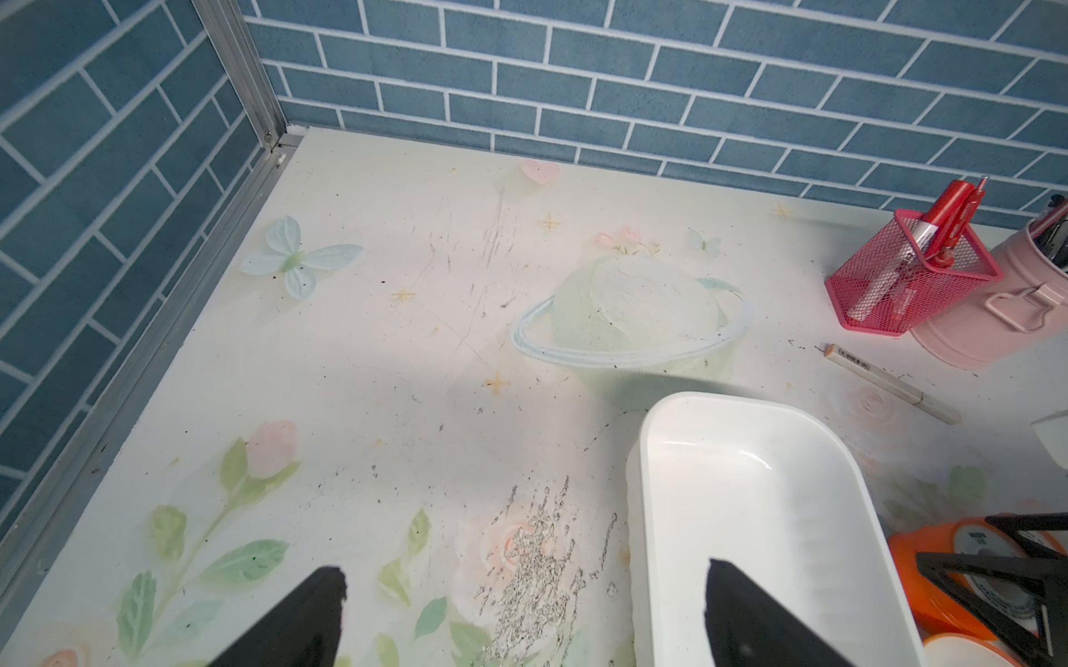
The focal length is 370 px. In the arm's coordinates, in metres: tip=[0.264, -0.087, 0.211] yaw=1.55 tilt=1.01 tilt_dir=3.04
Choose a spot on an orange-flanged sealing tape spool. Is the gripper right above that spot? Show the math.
Orange-flanged sealing tape spool: at (936, 610)
Where the gripper would land: (486, 583)
Gap right in the picture ≈ 0.311 m
Gap up in the picture ≈ -0.016 m
Picture right, in the arm's axes = (cos(yaw), sin(yaw)) = (cos(1.55), sin(1.55)) = (0.021, 1.000)
Picture up, in the arm's axes = (-sin(yaw), cos(yaw)) = (-1.000, 0.021)
Move = gap right * picture right + gap up * picture up = 0.311 * (0.021, 1.000) + (-0.016) * (-1.000, 0.021) = (0.023, 0.311) m
Target = tip + move = (0.264, -0.087) + (0.023, 0.311) = (0.287, 0.224) m
Distance to move = sqrt(0.023^2 + 0.311^2) = 0.312 m
Lined up (within 0.02 m)? 0.312 >= 0.02, so no
